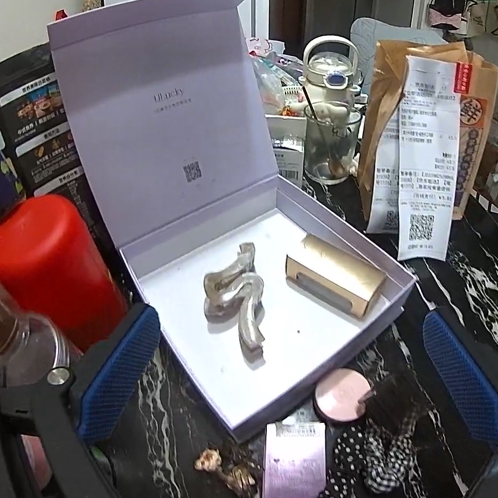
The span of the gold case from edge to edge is 5.8 centimetres.
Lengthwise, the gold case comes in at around 10.1 centimetres.
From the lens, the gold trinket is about 18.4 centimetres away.
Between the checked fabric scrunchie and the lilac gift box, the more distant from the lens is the lilac gift box.
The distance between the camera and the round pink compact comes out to 24.8 centimetres.
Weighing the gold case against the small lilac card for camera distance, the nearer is the small lilac card.
